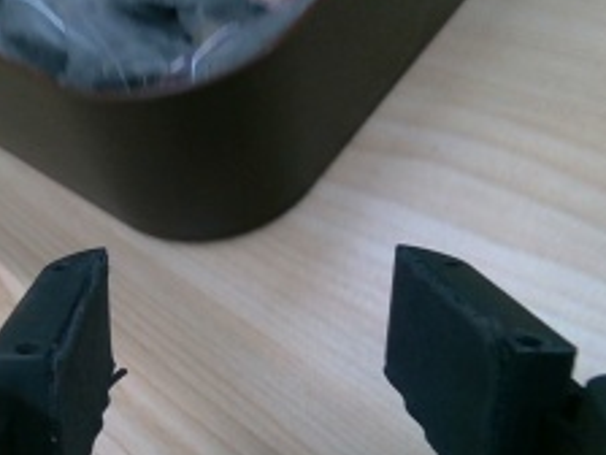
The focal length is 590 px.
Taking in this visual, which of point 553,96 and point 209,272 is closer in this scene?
point 209,272

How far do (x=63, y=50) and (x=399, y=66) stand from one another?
0.109 metres

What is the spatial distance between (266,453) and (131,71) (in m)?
0.104

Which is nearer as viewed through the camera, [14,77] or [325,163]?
[14,77]

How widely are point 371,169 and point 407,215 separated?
2.0 cm

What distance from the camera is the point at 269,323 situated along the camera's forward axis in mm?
168

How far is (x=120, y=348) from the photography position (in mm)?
165

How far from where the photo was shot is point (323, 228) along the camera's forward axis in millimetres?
184

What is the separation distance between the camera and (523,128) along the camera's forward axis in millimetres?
200

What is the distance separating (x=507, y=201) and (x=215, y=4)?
102 millimetres

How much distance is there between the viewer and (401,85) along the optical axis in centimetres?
21.3

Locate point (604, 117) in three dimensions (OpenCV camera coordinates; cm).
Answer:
(9.1, -3.3, 20.0)

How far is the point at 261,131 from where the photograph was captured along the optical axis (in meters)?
0.150

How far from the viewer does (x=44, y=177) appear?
0.668ft

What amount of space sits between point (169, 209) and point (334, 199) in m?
0.053

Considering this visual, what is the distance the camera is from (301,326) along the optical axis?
167mm

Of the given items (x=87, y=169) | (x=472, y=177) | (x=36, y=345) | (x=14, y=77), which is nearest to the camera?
(x=36, y=345)

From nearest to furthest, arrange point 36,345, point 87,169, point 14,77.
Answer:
1. point 36,345
2. point 14,77
3. point 87,169

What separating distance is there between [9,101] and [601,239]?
0.565ft

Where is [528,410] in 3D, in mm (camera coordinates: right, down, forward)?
(26, 22, 75)

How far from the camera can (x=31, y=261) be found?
0.184 meters

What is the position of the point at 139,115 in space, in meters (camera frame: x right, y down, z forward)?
(-0.038, -0.026, 0.134)

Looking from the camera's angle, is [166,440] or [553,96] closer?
[166,440]
